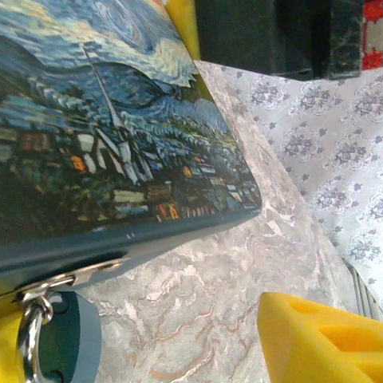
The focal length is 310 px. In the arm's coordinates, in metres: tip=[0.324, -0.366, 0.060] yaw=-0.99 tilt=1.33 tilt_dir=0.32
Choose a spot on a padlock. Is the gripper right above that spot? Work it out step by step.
Padlock: pixel (72, 339)
Going straight down, the gripper lands at: (72, 344)
Offset right in the picture ≈ -0.017 m
Offset up in the picture ≈ -0.010 m
Picture right, in the arm's axes = (cos(yaw), sin(yaw)) = (cos(-0.99), sin(-0.99)) = (0.549, -0.836)
Picture up, in the arm's axes = (-sin(yaw), cos(yaw)) = (0.836, 0.549)
Move = offset right × picture right + offset up × picture up = -0.017 × (0.549, -0.836) + (-0.010) × (0.836, 0.549) = (-0.018, 0.009) m
New position = tip + move = (0.324, -0.366) + (-0.018, 0.009) = (0.306, -0.357) m
Length of the move = √((-0.018)² + 0.009²) = 0.02012 m
Lined up (within 0.02 m)? 0.02012 ≥ 0.02, so no
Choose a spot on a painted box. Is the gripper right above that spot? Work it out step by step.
Painted box: pixel (79, 136)
Going straight down, the gripper lands at: (72, 344)
Offset right in the picture ≈ -0.051 m, after correcting for the viewing angle (in raw pixels, the point is right of the landing spot)
Offset up in the picture ≈ 0.006 m
Picture right, in the arm's axes = (cos(yaw), sin(yaw)) = (cos(-0.99), sin(-0.99)) = (0.549, -0.836)
Picture up, in the arm's axes = (-sin(yaw), cos(yaw)) = (0.836, 0.549)
Move = offset right × picture right + offset up × picture up = -0.051 × (0.549, -0.836) + 0.006 × (0.836, 0.549) = (-0.023, 0.046) m
New position = tip + move = (0.324, -0.366) + (-0.023, 0.046) = (0.301, -0.320) m
Length of the move = √((-0.023)² + 0.046²) = 0.051 m
Lined up (within 0.02 m)? 0.051 ≥ 0.02, so no
